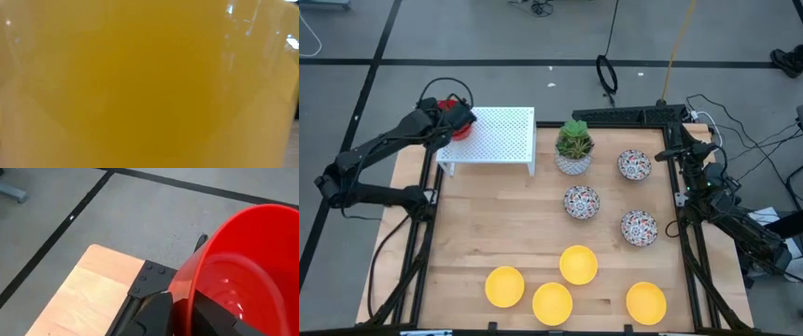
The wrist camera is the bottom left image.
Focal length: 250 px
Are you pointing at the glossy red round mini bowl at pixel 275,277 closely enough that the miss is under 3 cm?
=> no
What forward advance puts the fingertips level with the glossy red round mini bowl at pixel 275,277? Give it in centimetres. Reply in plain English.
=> About 4.1 cm along the axis.
